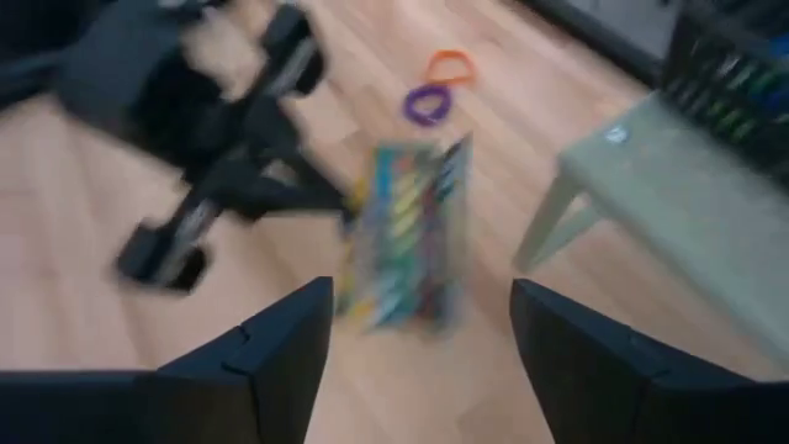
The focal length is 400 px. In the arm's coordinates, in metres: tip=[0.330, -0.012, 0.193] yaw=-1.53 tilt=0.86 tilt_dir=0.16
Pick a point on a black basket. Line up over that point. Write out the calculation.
Black basket: pixel (724, 80)
Spot straight below the gripper: (446, 382)
Gap right in the image ≈ 0.122 m
Gap up in the image ≈ 0.092 m
Image right, in the arm's axes = (cos(yaw), sin(yaw)) = (cos(-1.53), sin(-1.53)) = (0.041, -0.999)
Image up, in the arm's axes = (-sin(yaw), cos(yaw)) = (0.999, 0.041)
Move = gap right × image right + gap up × image up = 0.122 × (0.041, -0.999) + 0.092 × (0.999, 0.041) = (0.097, -0.118) m
New position = tip + move = (0.330, -0.012) + (0.097, -0.118) = (0.427, -0.130) m
Distance to move = √(0.097² + (-0.118)²) = 0.153 m
Already lined up (within 0.02 m)? 0.153 ≥ 0.02, so no
